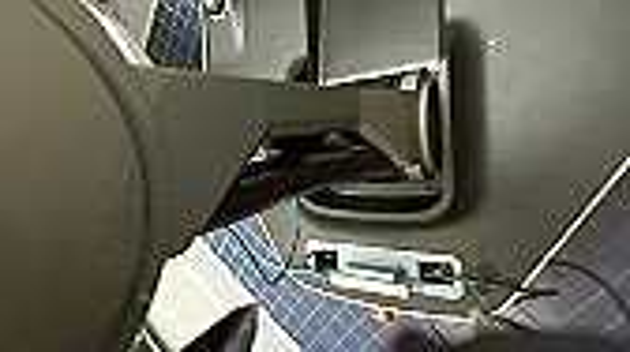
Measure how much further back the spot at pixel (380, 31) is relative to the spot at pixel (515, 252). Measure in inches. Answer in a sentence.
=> Seen from the camera, the spot at pixel (380, 31) lies further off than the spot at pixel (515, 252) by about 3.7 in.
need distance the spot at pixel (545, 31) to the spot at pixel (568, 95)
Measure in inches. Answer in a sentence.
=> Measured in 3D, the distance from the spot at pixel (545, 31) to the spot at pixel (568, 95) is 2.8 in.
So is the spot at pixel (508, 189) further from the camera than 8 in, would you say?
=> Yes
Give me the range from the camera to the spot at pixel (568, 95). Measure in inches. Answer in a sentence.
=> The spot at pixel (568, 95) appears at a camera distance of 13.0 in.
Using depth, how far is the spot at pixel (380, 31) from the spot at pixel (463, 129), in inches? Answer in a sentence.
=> The direct distance between the spot at pixel (380, 31) and the spot at pixel (463, 129) works out to 7.4 in.
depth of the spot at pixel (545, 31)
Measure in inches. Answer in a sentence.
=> The spot at pixel (545, 31) has a depth from the camera of 13.3 in.
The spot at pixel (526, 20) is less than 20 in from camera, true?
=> Yes
